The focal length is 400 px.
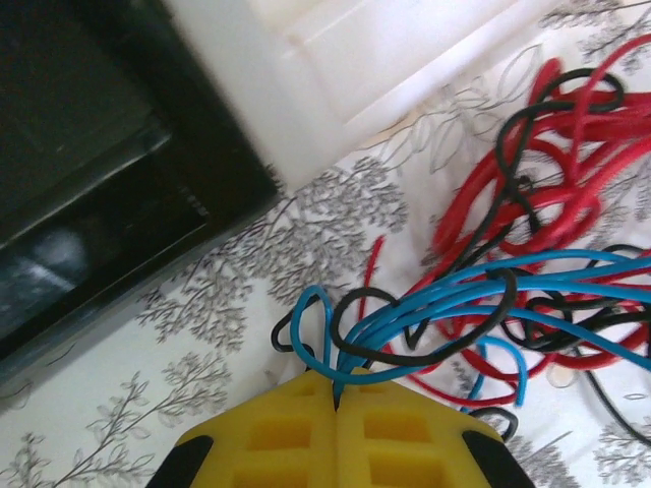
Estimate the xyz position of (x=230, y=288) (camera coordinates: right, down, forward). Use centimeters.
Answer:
(-2.7, 1.2, 11.0)

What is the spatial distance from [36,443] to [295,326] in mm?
79

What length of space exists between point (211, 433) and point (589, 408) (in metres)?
0.104

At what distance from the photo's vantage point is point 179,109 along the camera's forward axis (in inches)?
2.50

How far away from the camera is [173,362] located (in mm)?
109

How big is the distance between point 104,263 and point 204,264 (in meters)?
0.036

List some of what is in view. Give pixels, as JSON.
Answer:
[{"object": "blue cable", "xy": [448, 305]}]

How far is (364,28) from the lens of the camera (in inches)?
2.85

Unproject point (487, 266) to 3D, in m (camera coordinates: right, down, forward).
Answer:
(0.035, 0.005, 0.087)

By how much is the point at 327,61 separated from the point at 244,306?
68 mm

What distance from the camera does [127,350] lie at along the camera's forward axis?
10.9 centimetres

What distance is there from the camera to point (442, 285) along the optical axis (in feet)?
0.280

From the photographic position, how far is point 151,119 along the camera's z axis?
0.207 feet

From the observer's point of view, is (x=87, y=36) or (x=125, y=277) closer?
(x=87, y=36)

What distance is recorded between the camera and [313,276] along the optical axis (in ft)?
0.364

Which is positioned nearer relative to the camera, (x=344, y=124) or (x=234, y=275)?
(x=344, y=124)

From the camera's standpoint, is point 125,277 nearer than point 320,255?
Yes

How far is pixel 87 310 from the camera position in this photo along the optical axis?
7.9 cm
